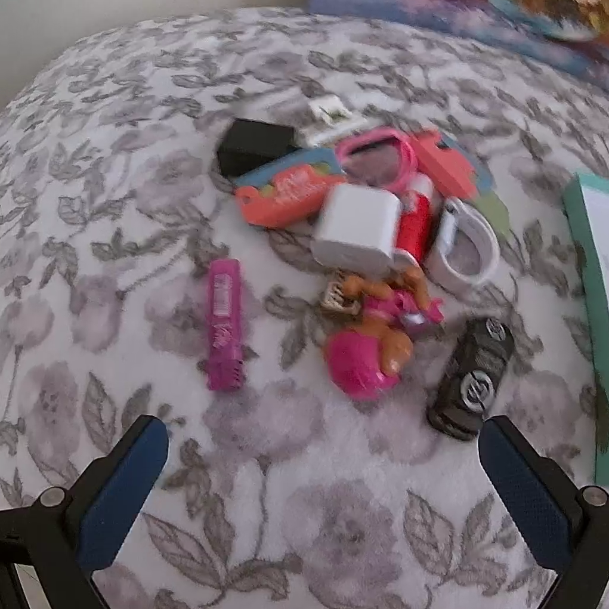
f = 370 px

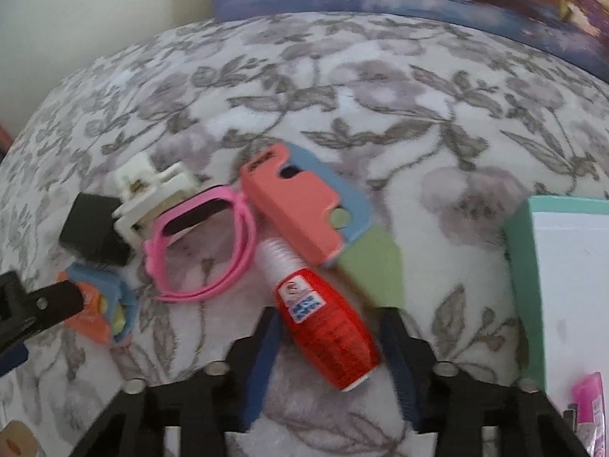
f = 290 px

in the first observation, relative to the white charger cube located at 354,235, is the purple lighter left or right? left
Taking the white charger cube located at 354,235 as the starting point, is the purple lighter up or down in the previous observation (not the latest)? down
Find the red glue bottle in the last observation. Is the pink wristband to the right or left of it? left
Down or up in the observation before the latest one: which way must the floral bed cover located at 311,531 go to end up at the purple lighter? up
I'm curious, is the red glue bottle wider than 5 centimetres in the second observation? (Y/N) N
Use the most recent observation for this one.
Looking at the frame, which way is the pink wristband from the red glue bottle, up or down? up
